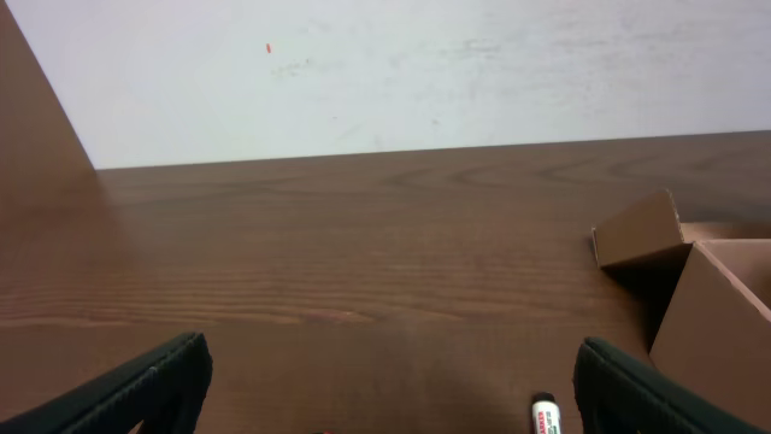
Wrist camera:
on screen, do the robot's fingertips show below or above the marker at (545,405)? Above
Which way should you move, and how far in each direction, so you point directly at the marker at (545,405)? Right by 9.7 cm; down by 13.7 cm
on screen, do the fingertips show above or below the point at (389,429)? Above
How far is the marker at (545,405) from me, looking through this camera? 23.9 cm
